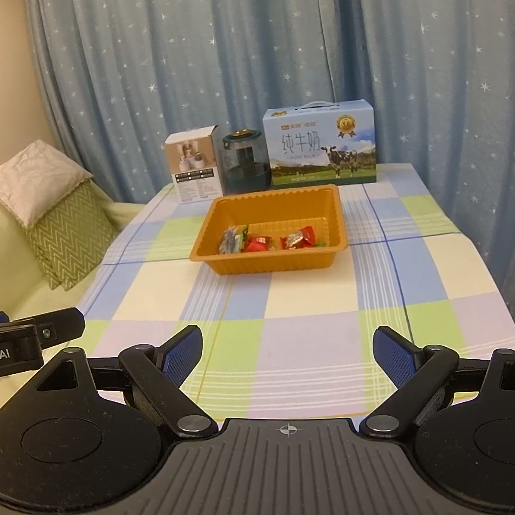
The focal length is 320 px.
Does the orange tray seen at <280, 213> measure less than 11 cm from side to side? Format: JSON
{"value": false}
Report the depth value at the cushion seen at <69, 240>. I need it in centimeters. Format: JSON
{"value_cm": 119.0}
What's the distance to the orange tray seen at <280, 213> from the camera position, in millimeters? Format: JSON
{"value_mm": 706}
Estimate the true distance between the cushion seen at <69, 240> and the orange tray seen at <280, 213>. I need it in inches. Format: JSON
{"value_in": 41.9}
